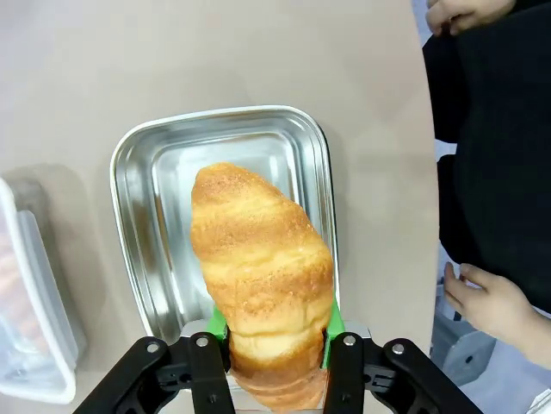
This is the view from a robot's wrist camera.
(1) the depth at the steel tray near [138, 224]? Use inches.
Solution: 7.3 inches.
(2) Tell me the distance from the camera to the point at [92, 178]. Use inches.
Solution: 8.3 inches.
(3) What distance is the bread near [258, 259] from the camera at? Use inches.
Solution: 4.2 inches.
